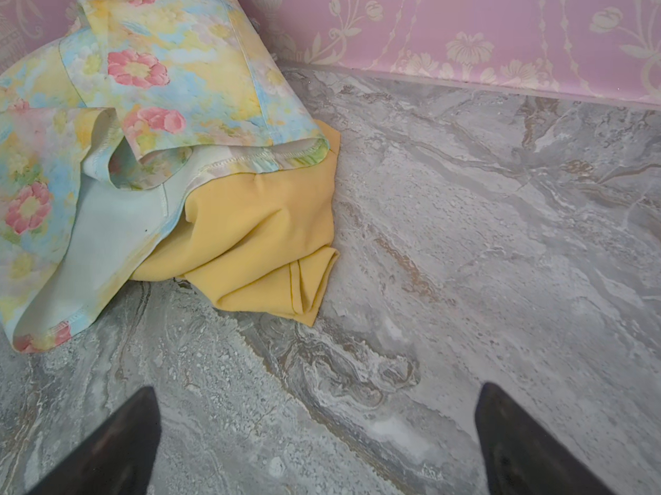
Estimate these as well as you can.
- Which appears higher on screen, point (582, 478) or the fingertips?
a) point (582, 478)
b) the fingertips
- b)
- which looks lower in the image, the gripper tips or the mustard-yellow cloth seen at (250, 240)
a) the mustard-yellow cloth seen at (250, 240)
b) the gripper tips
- b)
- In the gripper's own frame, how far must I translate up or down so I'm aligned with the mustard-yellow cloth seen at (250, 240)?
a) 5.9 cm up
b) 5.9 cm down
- b)
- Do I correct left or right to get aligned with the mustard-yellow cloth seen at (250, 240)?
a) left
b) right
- a)
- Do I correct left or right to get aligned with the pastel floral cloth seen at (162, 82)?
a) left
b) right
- a)
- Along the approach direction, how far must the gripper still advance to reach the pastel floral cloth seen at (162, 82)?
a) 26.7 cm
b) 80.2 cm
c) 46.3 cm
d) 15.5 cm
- a)
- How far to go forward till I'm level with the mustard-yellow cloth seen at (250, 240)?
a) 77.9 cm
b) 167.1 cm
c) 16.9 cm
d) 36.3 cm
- c)
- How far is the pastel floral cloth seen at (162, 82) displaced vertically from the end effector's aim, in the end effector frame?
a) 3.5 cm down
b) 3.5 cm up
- b)
